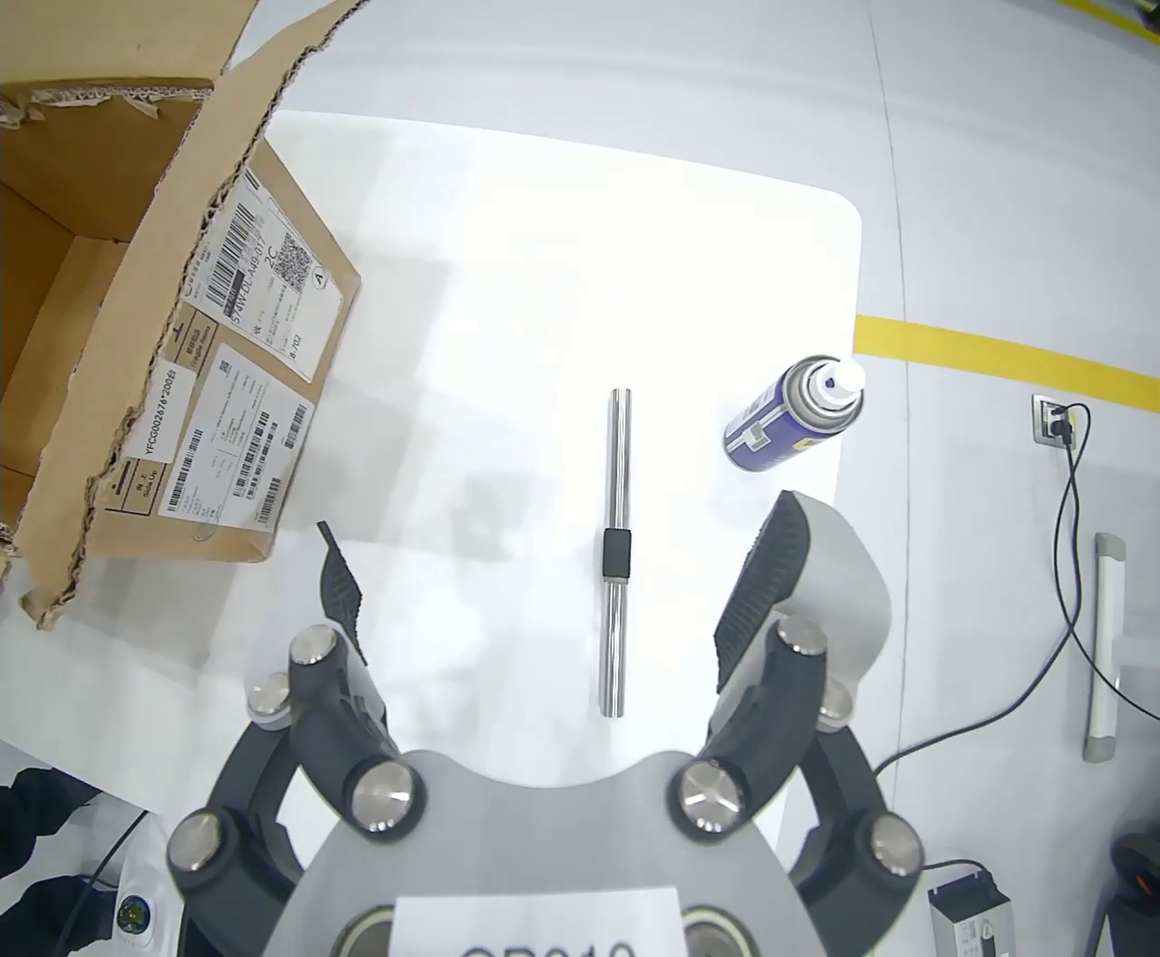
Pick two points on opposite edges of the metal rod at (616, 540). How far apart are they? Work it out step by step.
Physical span ≈ 22.5 cm
Edge pixels: (610, 716), (622, 389)
Apparent span = √((622 − 610)² + (716 − 389)²) = 327 px
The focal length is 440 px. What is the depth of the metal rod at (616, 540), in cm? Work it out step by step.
Distance from the camera = focal length × physical span / apparent span = 440 × 22.5 / 327 = 30.3 cm
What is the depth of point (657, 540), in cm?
31.1
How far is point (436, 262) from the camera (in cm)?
34.8
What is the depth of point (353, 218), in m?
0.356
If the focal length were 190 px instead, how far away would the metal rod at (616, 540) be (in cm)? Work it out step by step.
Distance from the camera = focal length × physical span / apparent span = 190 × 22.5 / 327 = 13.1 cm
